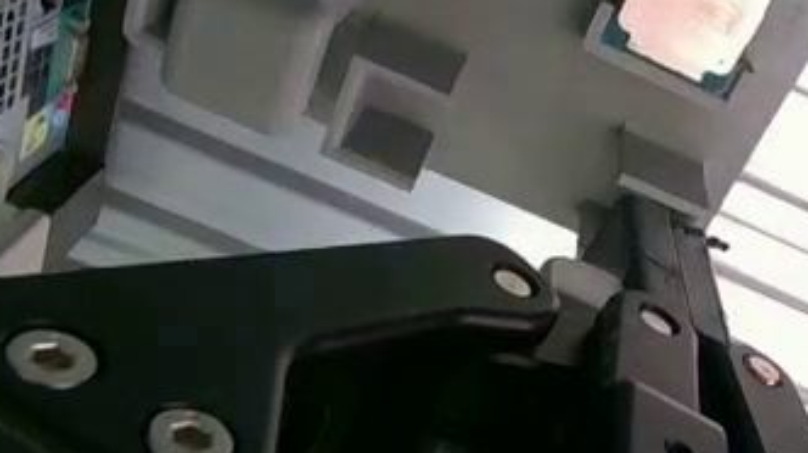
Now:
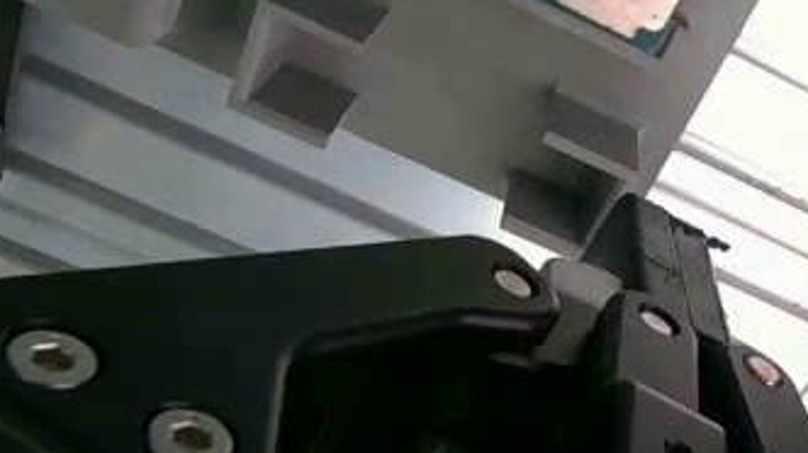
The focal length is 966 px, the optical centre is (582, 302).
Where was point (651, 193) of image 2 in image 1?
[713, 221]
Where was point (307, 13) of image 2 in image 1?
[397, 67]
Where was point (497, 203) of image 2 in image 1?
[571, 235]
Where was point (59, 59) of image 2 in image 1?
[154, 105]
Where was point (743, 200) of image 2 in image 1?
[800, 226]
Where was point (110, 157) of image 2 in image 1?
[200, 194]
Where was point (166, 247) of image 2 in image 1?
hidden
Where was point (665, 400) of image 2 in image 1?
on the gripper
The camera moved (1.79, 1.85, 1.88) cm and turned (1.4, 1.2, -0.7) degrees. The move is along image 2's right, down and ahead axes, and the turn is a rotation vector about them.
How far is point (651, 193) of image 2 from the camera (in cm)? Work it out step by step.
In image 1: (713, 221)
Lens distortion: small
With the camera's turn undone = (713, 221) rotated by (-1.4, -1.2, 0.7) degrees = (693, 246)
Shift in y = 246 - 193 = 53 px
Pixels from centre = 246 - 302 = -56 px
Depth = (focal length * move down - pixels from centre * move ahead) / shift = (966 * 1.85 - (-56) * 1.88) / 53 = (1787.1 - (-105.28)) / 53 = 1892.38 / 53 = 35.7 cm
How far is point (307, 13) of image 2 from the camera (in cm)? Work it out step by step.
In image 1: (397, 67)
Lens distortion: small
With the camera's turn undone = (397, 67) rotated by (-1.4, -1.2, 0.7) degrees = (380, 89)
Shift in y = 89 - 13 = 76 px
Pixels from centre = 89 - 302 = -213 px
Depth = (focal length * move down - pixels from centre * move ahead) / shift = (966 * 1.85 - (-213) * 1.88) / 76 = (1787.1 - (-400.44)) / 76 = 2187.54 / 76 = 28.8 cm
